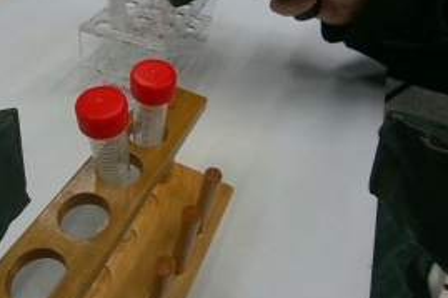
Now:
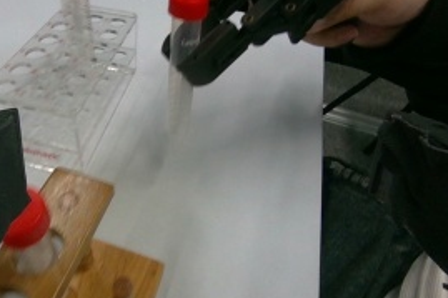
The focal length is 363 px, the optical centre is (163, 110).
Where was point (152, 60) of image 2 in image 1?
[222, 32]
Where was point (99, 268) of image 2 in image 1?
[176, 182]
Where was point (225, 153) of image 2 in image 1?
[289, 114]
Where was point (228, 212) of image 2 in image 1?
[291, 161]
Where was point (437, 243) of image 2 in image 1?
on the gripper
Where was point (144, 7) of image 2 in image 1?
out of view
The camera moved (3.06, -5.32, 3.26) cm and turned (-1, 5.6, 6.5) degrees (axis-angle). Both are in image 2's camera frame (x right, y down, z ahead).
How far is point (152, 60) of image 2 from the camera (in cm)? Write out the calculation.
In image 1: (222, 32)
Lens distortion: small
Corrected for the turn = (222, 32) rotated by (1, -5.6, -6.5) degrees = (177, 22)
Disparity in y = 22 - 60 = -38 px
Pixels from centre = 22 - 110 = -88 px
Depth = (focal length × move down - pixels from centre × move ahead) / disparity = (363 × (-5.32) - (-88) × 3.26) / (-38) = (-1931.16 - (-286.88)) / (-38) = -1644.28 / (-38) = 43.3 cm
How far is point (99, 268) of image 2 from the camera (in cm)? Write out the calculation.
In image 1: (176, 182)
Lens distortion: small
Corrected for the turn = (176, 182) rotated by (1, -5.6, -6.5) degrees = (148, 176)
Disparity in y = 176 - 268 = -92 px
Pixels from centre = 176 - 110 = 66 px
Depth = (focal length × move down - pixels from centre × move ahead) / disparity = (363 × (-5.32) - 66 × 3.26) / (-92) = (-1931.16 - 215.16) / (-92) = -2146.32 / (-92) = 23.3 cm
